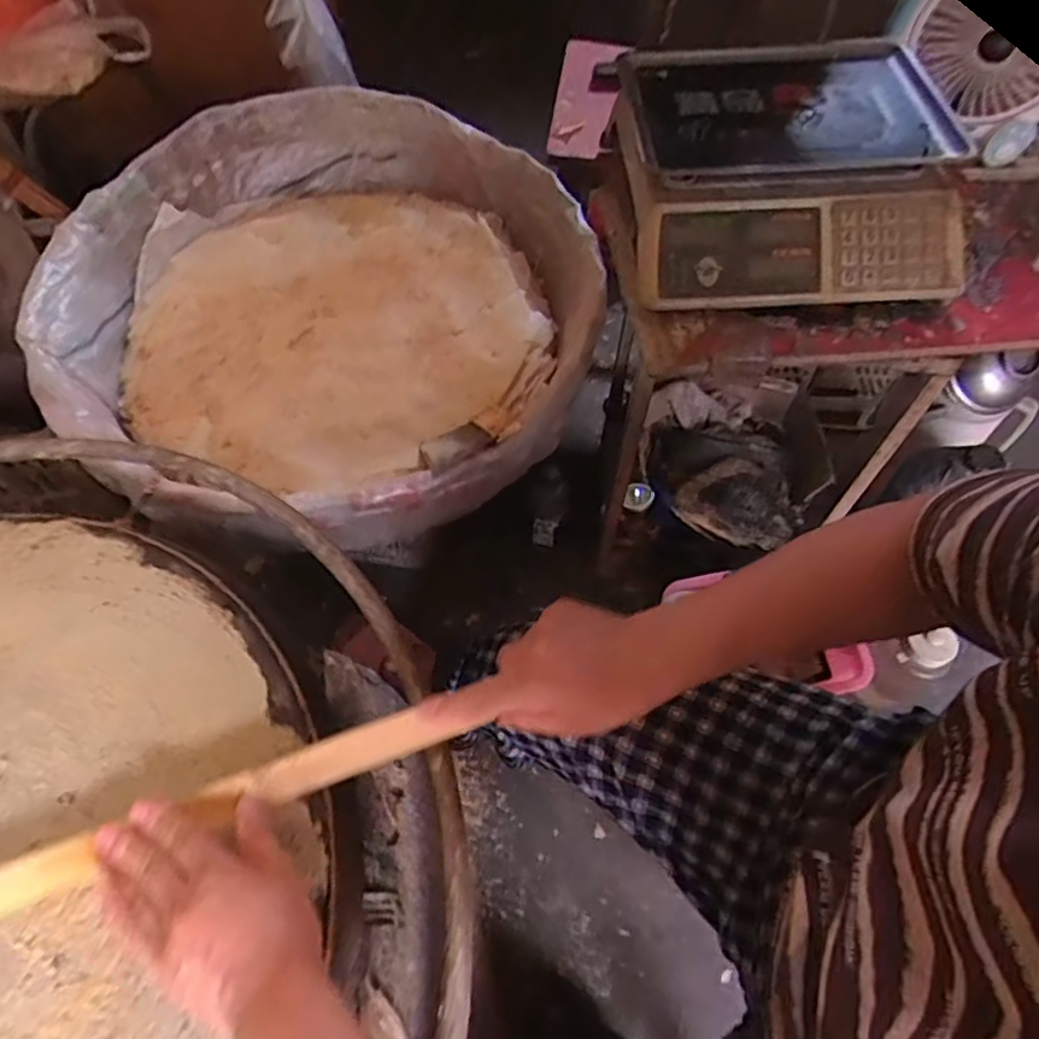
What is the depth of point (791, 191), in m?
0.663
